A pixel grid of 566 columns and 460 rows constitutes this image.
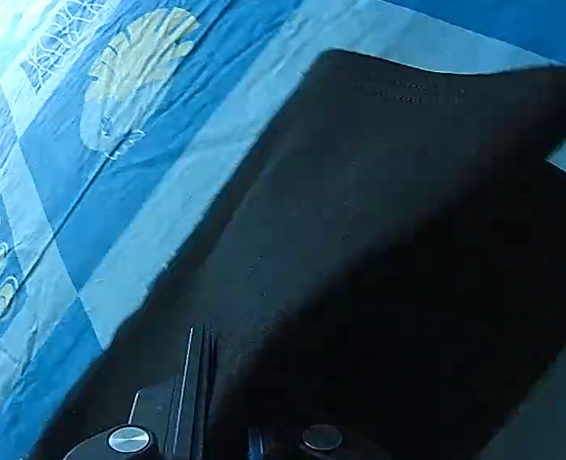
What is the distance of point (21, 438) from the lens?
255 millimetres

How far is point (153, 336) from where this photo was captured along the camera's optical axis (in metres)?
0.216

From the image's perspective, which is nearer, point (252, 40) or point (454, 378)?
point (454, 378)

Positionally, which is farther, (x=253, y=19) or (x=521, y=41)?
(x=253, y=19)

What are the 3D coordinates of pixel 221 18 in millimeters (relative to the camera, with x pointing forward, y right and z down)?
(316, -40, -145)

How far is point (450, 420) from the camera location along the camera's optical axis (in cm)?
13.8

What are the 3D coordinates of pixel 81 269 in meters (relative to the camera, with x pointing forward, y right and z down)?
(0.285, -0.123, 0.025)

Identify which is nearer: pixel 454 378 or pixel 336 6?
pixel 454 378

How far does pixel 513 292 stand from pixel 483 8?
5.34 inches

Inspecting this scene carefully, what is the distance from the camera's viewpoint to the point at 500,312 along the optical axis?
14.0cm

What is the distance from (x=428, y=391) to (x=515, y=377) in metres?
0.028

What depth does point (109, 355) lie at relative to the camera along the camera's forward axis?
0.227 m

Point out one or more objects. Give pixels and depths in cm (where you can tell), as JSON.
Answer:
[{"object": "bed", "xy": [140, 162], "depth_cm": 29.5}, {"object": "pants", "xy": [390, 202]}]

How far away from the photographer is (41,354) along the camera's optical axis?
27.5 centimetres

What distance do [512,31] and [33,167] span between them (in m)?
0.384

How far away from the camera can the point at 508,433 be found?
0.434ft

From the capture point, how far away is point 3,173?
0.435 m

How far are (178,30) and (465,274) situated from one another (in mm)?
287
